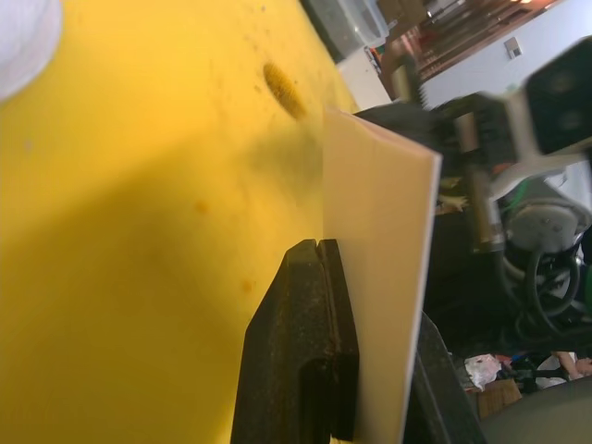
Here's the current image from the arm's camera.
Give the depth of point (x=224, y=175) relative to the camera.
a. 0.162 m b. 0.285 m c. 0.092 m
a
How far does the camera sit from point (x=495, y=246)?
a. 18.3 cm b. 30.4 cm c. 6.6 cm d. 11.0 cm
a
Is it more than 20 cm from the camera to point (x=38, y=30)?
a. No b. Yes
a
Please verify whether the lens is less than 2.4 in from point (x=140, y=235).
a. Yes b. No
b
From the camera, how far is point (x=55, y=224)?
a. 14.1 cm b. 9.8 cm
b
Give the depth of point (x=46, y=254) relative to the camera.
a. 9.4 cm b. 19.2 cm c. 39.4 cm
a
